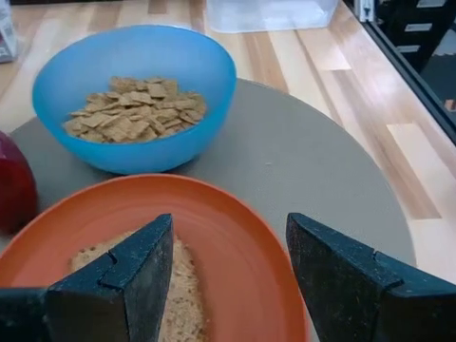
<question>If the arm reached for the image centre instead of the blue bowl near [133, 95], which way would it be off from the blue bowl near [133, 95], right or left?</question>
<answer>right</answer>
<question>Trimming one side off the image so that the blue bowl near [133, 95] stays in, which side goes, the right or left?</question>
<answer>right</answer>
